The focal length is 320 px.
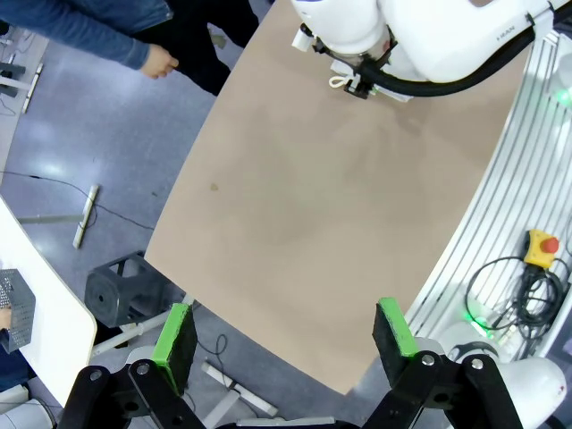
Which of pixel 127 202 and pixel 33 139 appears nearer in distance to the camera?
pixel 127 202

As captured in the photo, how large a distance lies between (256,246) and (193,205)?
18.1 cm

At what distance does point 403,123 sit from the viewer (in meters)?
0.606

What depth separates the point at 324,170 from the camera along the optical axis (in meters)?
0.653

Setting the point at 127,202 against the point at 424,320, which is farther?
the point at 127,202

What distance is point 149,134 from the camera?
71.08 inches

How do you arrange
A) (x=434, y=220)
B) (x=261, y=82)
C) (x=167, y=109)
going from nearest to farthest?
(x=434, y=220), (x=261, y=82), (x=167, y=109)

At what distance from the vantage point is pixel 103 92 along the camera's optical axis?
75.84 inches

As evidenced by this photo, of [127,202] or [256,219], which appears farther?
[127,202]

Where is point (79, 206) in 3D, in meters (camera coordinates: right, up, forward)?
(-1.482, 0.100, 2.001)

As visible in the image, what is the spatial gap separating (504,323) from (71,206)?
2551 millimetres

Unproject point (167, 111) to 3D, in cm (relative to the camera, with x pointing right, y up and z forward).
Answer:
(-70.1, 65.1, 176.7)

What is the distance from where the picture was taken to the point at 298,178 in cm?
66.8

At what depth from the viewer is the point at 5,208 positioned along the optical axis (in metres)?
1.015

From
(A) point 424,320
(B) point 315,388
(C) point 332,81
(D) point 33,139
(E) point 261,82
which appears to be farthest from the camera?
(D) point 33,139

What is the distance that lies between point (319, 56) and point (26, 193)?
285.6cm

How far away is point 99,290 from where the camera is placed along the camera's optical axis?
4.746 ft

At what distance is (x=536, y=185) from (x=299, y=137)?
2.007 feet

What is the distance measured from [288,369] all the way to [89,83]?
2.376 m

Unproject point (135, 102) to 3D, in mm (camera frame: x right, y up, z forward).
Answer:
(-966, 762, 1837)

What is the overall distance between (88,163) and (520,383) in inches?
96.66

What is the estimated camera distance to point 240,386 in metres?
1.642

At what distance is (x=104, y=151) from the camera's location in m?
1.918
